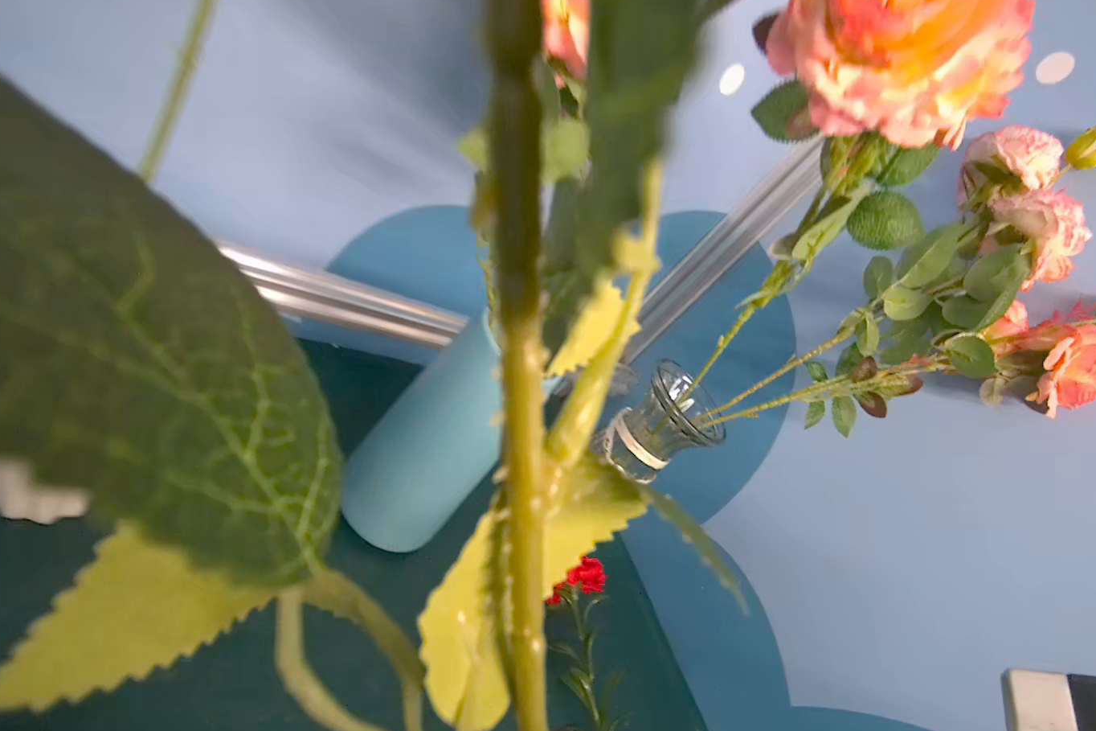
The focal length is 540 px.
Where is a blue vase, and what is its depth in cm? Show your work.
Location: (425, 453)
Endpoints: (396, 400), (484, 477)
Size in the image = sqrt((484 - 396)^2 + (477 - 400)^2) = 117 px
True size: about 8.5 cm
Distance = focal length * true size / size in the image = 540 * 8.5 / 117 = 39.2 cm
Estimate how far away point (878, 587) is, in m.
0.537
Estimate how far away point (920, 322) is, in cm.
46.2
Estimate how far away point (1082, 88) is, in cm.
45.7
